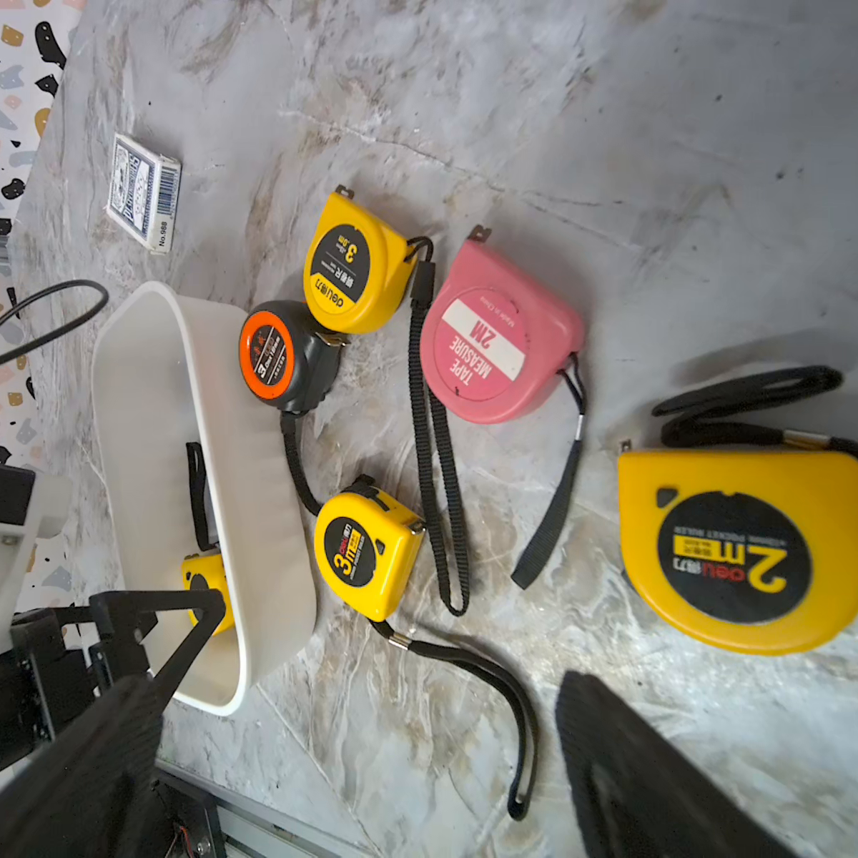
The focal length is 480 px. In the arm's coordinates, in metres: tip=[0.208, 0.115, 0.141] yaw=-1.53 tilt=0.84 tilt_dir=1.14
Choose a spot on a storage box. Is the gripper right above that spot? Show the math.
Storage box: at (219, 447)
Where the gripper would land: (599, 538)
Error right in the picture ≈ -0.177 m
Error up in the picture ≈ 0.019 m
Picture right, in the arm's axes = (cos(yaw), sin(yaw)) = (cos(-1.53), sin(-1.53)) = (0.041, -0.999)
Picture up, in the arm's axes = (-sin(yaw), cos(yaw)) = (0.999, 0.041)
Move = error right × picture right + error up × picture up = -0.177 × (0.041, -0.999) + 0.019 × (0.999, 0.041) = (0.012, 0.178) m
New position = tip + move = (0.208, 0.115) + (0.012, 0.178) = (0.220, 0.293) m
Length of the move = √(0.012² + 0.178²) = 0.178 m
Lined up (within 0.02 m)? 0.178 ≥ 0.02, so no
